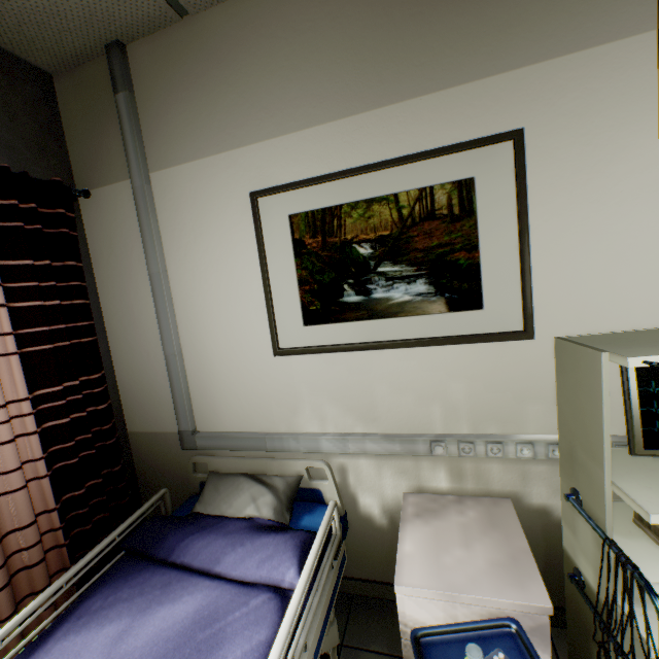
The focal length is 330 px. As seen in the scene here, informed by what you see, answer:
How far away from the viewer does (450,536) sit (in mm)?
1407

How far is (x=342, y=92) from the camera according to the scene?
1.57 m

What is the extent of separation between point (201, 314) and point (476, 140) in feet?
5.49

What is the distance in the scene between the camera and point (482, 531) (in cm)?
141

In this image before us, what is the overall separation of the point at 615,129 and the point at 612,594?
1677 mm

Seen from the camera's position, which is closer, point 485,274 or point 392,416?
point 485,274

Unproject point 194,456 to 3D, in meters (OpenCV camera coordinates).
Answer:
(-0.86, 0.80, 2.08)

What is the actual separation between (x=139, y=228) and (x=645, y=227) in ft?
8.30

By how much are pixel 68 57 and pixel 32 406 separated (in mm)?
1944

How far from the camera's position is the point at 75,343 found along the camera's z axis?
1.89 meters

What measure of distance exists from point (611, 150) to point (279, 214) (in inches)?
57.2

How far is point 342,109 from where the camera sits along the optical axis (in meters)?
1.58

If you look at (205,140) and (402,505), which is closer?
(402,505)

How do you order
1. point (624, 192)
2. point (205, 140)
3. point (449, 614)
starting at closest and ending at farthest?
point (449, 614), point (624, 192), point (205, 140)

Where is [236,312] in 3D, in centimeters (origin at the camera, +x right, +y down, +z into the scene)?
(-54, -10, 191)

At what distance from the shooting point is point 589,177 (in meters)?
1.35

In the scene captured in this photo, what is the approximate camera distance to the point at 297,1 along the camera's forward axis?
61.4 inches

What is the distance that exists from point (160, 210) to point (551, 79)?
2.02m

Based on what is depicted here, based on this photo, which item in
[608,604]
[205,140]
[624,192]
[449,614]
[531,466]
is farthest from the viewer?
[205,140]

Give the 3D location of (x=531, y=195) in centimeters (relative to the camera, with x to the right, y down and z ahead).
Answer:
(87, -58, 142)

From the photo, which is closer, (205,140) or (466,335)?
(466,335)

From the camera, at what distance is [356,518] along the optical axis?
189cm

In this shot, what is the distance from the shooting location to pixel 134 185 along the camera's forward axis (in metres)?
1.91
